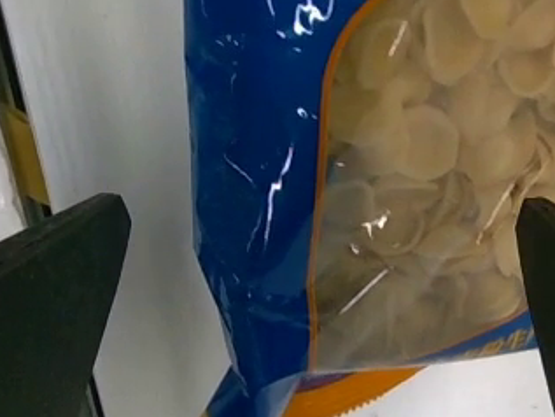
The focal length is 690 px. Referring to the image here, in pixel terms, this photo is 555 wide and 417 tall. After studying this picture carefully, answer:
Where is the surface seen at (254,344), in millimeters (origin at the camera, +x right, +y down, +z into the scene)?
(-5, 34, 179)

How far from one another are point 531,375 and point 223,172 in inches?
8.06

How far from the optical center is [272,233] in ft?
0.538

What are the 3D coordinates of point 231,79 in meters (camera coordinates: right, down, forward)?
(-0.010, -0.028, 0.147)

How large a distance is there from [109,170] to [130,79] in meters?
0.037

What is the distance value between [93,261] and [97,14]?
0.395 ft

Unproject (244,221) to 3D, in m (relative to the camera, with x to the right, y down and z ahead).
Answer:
(-0.007, 0.003, 0.163)

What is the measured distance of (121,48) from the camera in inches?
9.23

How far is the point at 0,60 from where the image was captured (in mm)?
238

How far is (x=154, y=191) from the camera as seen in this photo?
262 millimetres

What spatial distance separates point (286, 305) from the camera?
17.5 cm

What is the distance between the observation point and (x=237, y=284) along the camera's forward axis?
17.1 cm

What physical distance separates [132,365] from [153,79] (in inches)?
5.07

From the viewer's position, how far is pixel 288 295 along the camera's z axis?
0.174 metres

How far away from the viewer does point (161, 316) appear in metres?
0.292

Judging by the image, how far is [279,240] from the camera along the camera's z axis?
0.165 meters

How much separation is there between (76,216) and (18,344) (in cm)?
3.0
